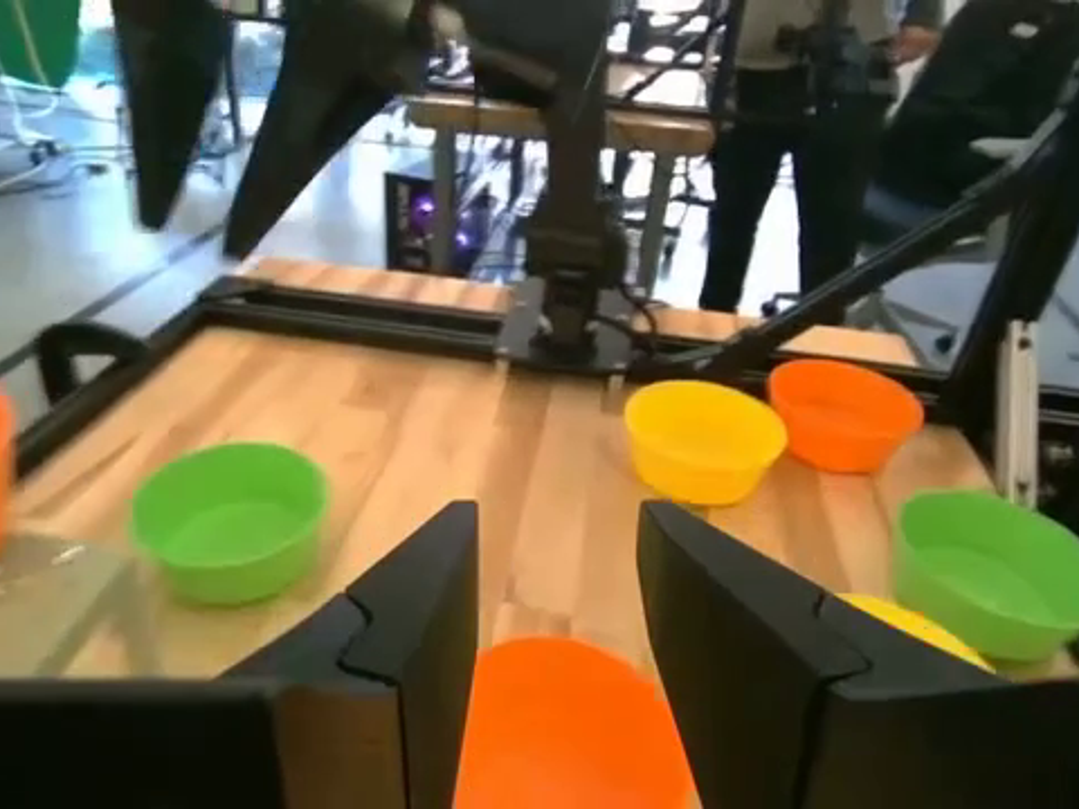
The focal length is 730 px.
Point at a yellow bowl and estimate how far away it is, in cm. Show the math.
Position in the image: (709, 437)
Opposite edges: (630, 442), (785, 442)
Apparent span = 785 - 630 = 155 px
Physical span ≈ 12.1 cm
Distance from the camera = focal length * physical span / apparent span = 730 * 12.1 / 155 = 57.0 cm
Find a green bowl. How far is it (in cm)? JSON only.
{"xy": [230, 506], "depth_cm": 51.0}
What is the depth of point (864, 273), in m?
0.611
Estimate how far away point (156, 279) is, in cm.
306.7
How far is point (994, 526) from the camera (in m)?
0.498
